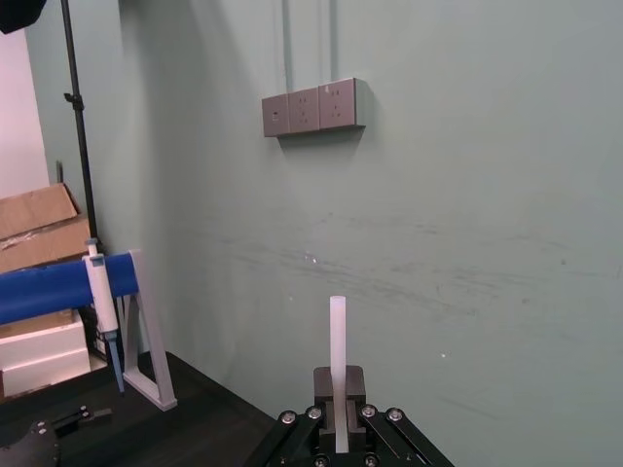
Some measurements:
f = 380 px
[request] Looking at this photo, what's the depth of pixel x=96, y=116 (cm)?
[reply] 163 centimetres
[request] How far away from the viewer does pixel x=210, y=241 sit (cm)?
[reply] 118 centimetres
[request] Quick check: how far is pixel x=402, y=119 from pixel x=460, y=317 (cm)?
[reply] 37 centimetres
[request] I'm trying to tell which is farther from the camera, pixel x=214, y=355 or pixel x=460, y=317.
[reply] pixel x=214, y=355
[request] Is pixel x=402, y=119 less than 30 centimetres from the camera?
[reply] no
[request] Less than 540 centimetres from the camera: is that where pixel x=31, y=155 is?
[reply] yes
[request] What distance separates pixel x=36, y=352 from the camera (cm)?
[reply] 151 centimetres
[request] What is the Euclidean distance between pixel x=31, y=155 and pixel x=36, y=352 (cm)?
[reply] 127 centimetres
